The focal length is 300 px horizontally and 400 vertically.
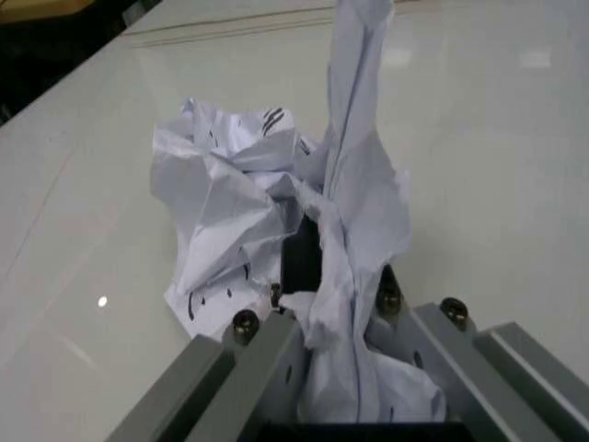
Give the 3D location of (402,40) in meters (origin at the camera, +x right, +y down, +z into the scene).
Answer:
(0.086, -0.105, 0.230)

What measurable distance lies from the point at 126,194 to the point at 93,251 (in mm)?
35

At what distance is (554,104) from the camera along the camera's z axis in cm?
16.3

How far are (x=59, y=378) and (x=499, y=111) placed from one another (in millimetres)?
248

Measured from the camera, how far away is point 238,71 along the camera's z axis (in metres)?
0.258

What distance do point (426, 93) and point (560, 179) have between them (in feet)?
0.264

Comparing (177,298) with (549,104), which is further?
(549,104)

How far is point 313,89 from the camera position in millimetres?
219

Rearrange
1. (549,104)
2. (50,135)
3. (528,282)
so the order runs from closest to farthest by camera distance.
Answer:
(528,282) → (549,104) → (50,135)

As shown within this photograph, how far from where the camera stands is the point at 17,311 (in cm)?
15.9

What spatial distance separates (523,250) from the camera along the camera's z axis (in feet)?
0.404

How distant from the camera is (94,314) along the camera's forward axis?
0.149 metres

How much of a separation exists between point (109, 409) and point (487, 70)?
0.819 feet

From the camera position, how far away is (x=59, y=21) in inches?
29.50

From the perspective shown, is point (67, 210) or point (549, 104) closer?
point (549, 104)

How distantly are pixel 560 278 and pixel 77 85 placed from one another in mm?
407

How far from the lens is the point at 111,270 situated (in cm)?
16.2

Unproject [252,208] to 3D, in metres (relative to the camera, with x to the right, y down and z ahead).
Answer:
(-0.017, -0.004, 0.125)

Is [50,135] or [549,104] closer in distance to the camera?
[549,104]

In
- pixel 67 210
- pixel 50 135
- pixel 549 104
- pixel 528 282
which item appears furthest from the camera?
pixel 50 135

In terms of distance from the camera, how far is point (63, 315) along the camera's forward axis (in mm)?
152

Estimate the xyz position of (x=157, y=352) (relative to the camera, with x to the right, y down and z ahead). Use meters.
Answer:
(-0.060, 0.043, 0.132)

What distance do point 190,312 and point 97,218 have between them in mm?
112
